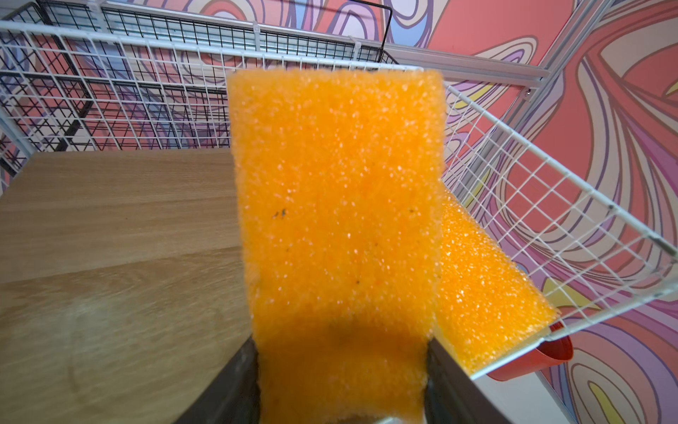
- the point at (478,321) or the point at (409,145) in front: the point at (409,145)
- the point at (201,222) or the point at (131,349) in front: the point at (131,349)
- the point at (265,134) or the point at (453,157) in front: the point at (265,134)
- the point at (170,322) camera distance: 108 mm
